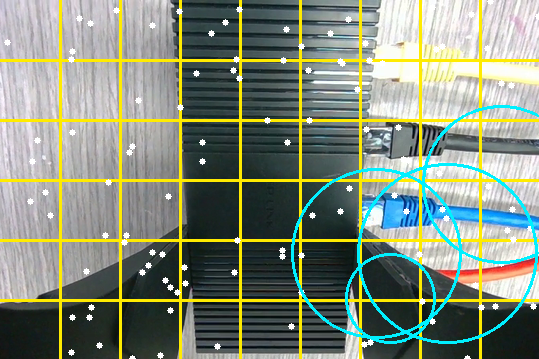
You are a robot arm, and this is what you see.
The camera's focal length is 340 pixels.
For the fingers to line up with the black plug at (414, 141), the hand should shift 2 inches right.
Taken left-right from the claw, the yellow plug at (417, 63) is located 2 inches right.
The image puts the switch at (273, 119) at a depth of 5 inches.
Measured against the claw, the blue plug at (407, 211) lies right.
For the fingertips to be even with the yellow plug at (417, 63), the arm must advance 1 inch.
